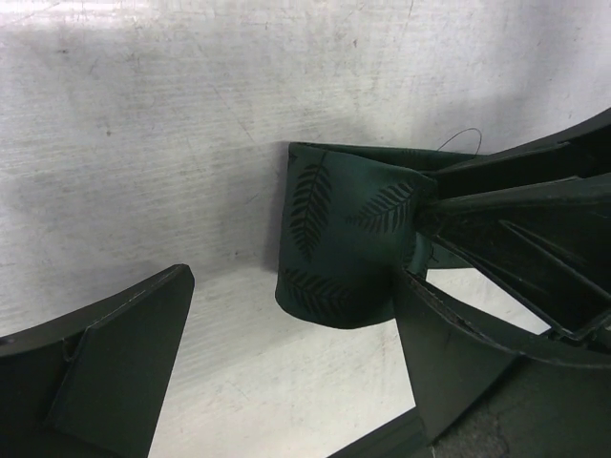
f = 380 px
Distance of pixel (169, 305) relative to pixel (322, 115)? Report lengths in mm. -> 102 mm.
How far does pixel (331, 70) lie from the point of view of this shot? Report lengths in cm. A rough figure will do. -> 16 cm.
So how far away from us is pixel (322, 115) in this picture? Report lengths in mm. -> 166 mm.
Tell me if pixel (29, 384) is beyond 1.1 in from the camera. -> Yes.
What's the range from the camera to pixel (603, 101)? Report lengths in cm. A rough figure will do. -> 28 cm.
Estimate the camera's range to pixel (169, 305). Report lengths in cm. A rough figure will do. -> 13 cm.
